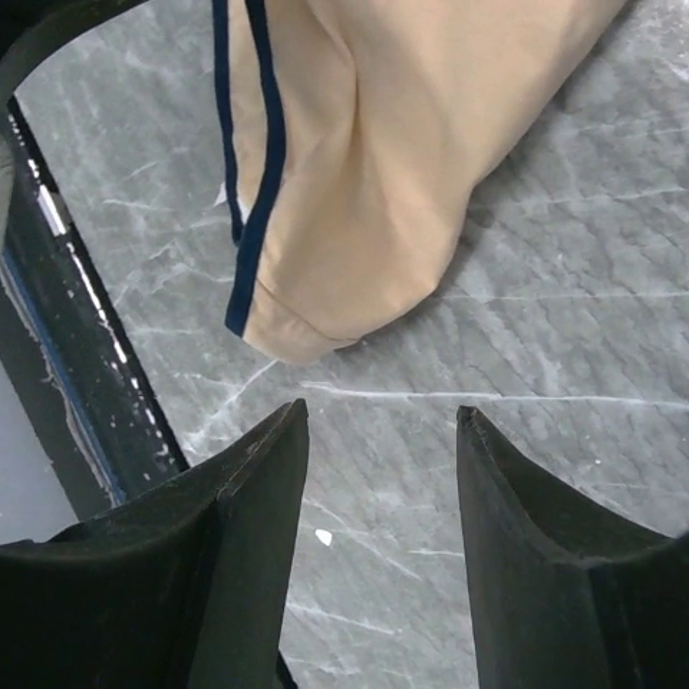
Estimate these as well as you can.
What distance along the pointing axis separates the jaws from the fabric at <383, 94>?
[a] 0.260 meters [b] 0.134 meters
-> [b]
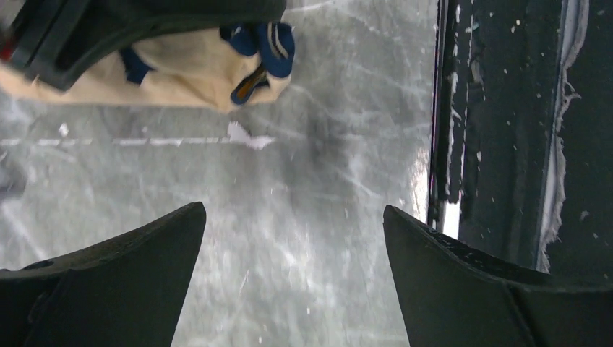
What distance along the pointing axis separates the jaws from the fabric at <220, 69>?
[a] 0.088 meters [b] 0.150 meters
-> [a]
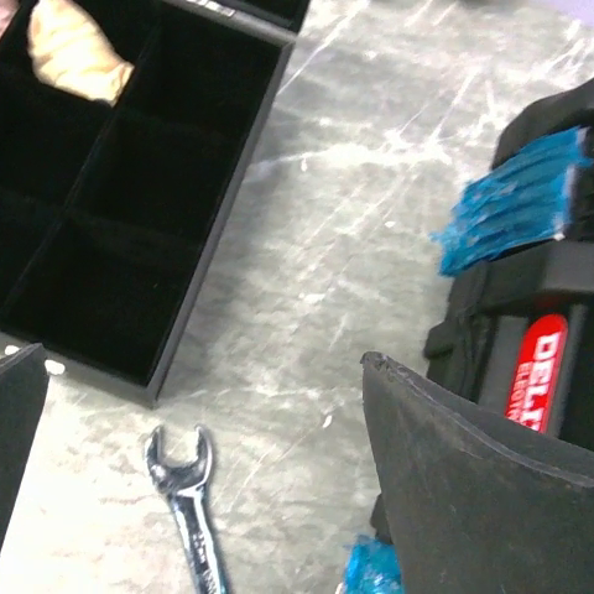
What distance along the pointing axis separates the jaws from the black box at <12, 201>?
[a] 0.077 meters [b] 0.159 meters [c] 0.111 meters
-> [b]
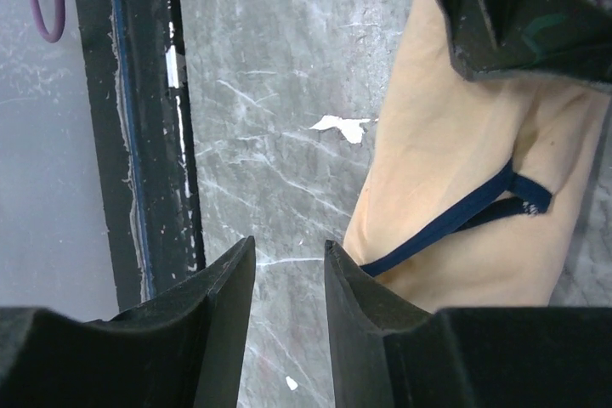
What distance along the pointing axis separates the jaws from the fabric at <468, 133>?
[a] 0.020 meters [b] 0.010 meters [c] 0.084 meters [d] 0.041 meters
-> [d]
